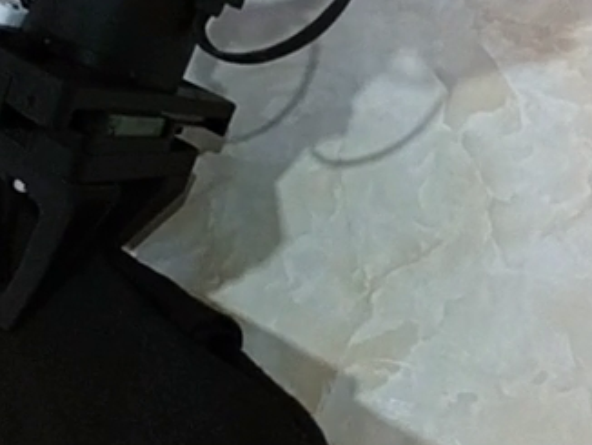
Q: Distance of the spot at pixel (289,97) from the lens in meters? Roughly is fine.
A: 0.26 meters
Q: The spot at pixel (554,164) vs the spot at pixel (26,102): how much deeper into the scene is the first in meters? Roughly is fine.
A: 0.06 meters
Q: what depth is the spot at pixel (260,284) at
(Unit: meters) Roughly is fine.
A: 0.22 meters
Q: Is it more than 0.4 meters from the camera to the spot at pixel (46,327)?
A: No
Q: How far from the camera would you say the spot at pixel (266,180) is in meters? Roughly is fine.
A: 0.24 meters
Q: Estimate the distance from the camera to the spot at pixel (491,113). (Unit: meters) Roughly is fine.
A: 0.22 meters
